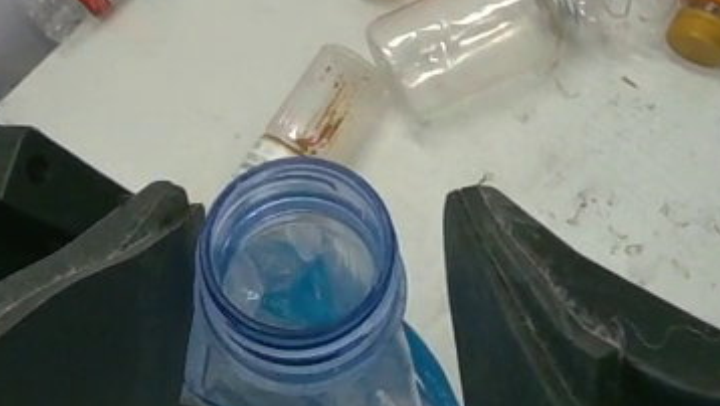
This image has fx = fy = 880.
Of point (354, 1) and point (47, 376), the one sitting further away is point (354, 1).
The straight-line distance between point (678, 53) and point (288, 360) is 470 millimetres.
The photo places point (226, 1) at a depth of 688 millimetres.
The segment joining point (226, 1) and point (584, 294) has a length of 632 millimetres.
